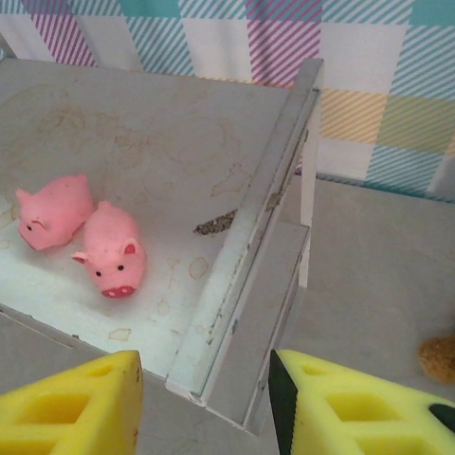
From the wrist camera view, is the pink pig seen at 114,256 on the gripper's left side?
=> yes
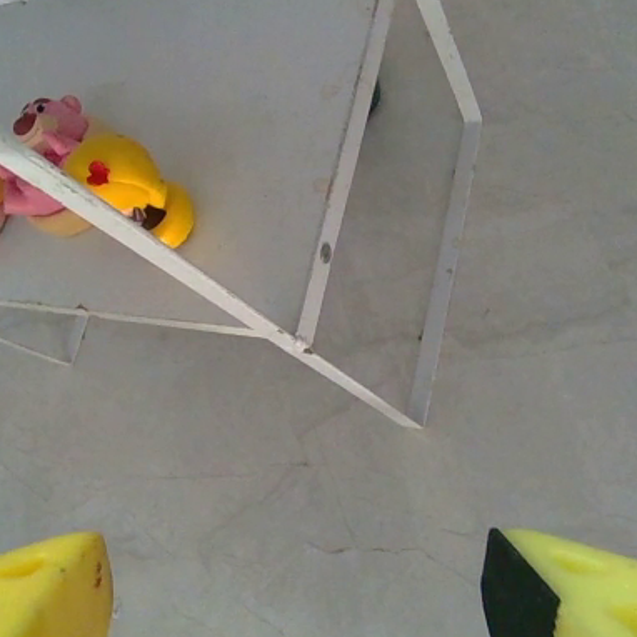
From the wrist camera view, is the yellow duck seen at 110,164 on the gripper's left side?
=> yes
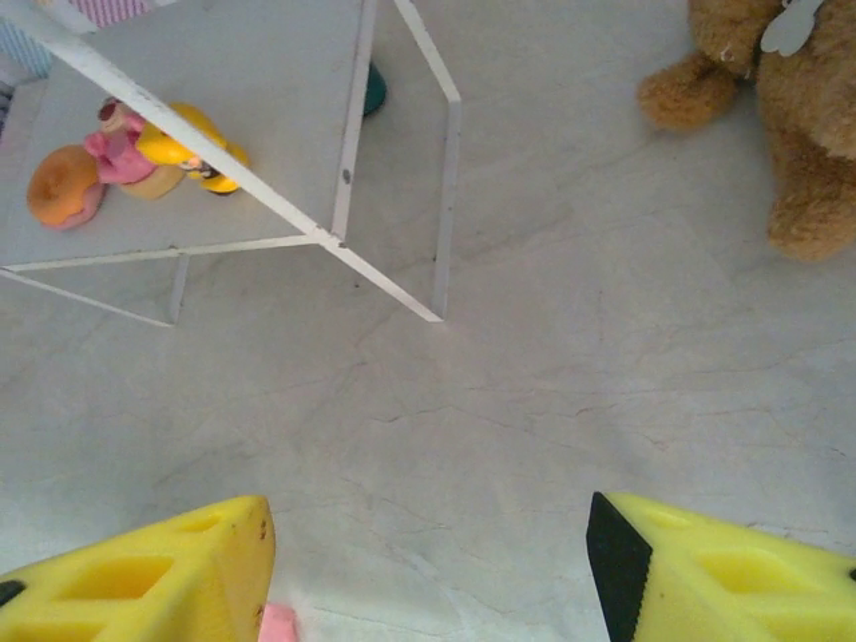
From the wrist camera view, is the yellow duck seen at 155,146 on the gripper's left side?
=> yes
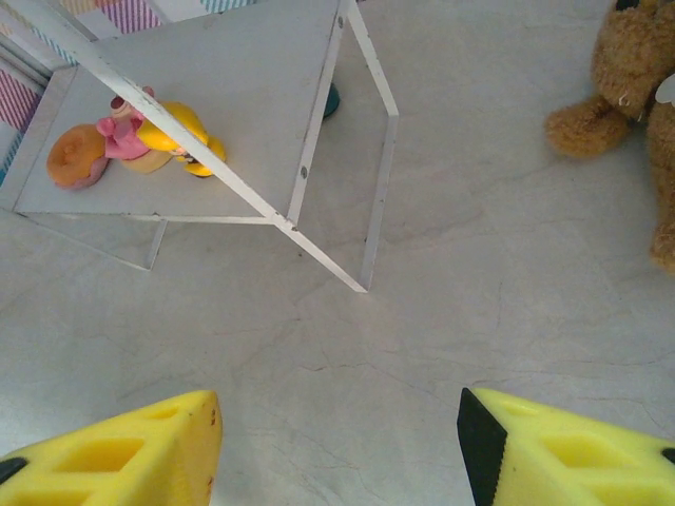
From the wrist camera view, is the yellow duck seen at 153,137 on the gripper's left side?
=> yes
